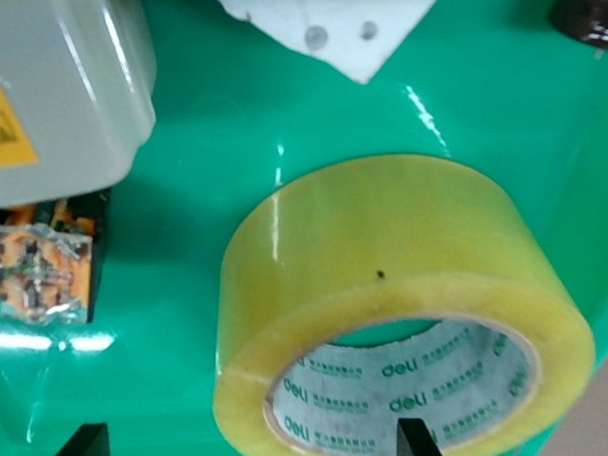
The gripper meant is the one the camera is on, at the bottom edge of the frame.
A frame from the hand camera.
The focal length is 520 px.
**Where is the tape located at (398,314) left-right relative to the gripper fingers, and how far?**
0.039m right

